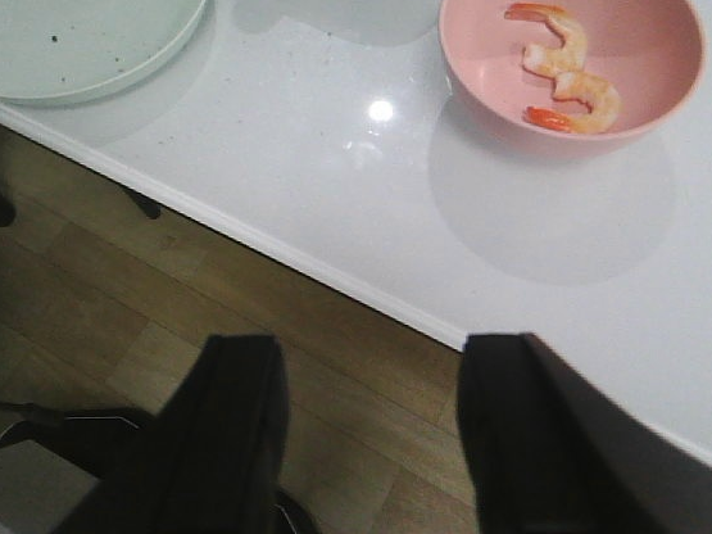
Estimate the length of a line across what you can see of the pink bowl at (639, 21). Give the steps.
Real span ~ 13.6 cm
Edges: (448, 71), (696, 15)
Span in pixels = sqrt((696 - 448)**2 + (71 - 15)**2) = 254 px
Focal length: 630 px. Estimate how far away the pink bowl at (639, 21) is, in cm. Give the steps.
Depth = focal length * real span / span in pixels = 630 * 13.6 / 254 = 33.7 cm
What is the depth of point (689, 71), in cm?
32.0
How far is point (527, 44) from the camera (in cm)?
37.8
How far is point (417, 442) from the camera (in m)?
1.024
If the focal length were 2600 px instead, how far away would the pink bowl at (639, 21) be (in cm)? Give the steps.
Depth = focal length * real span / span in pixels = 2600 * 13.6 / 254 = 139.2 cm
